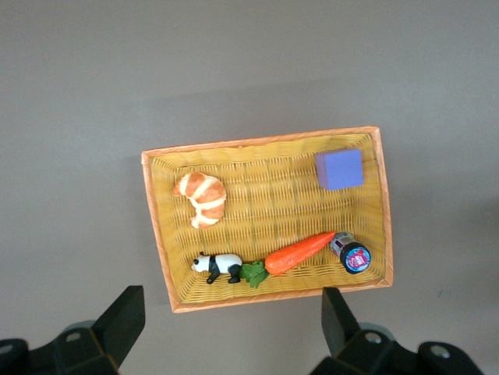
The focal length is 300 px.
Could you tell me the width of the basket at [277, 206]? About 27.7 cm across.
